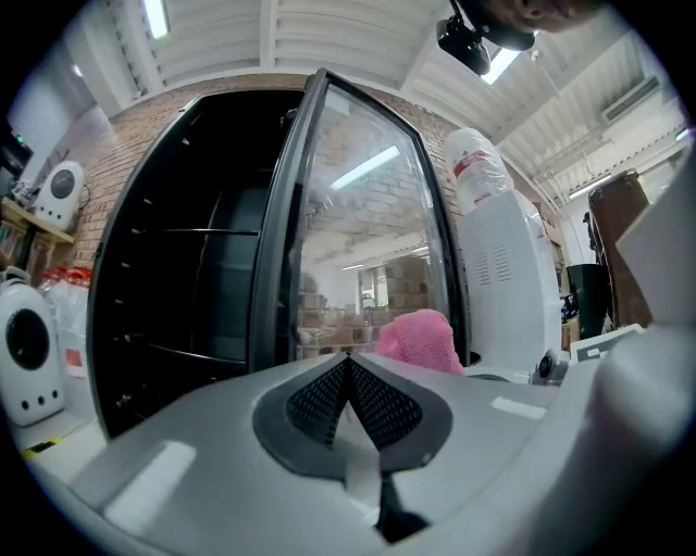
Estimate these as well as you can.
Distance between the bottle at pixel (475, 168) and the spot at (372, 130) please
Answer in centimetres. 52.0 cm
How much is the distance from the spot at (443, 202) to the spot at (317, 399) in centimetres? 44.2 cm
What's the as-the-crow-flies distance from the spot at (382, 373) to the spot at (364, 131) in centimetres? 44.3 cm
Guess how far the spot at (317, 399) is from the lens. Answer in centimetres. 7.0 cm
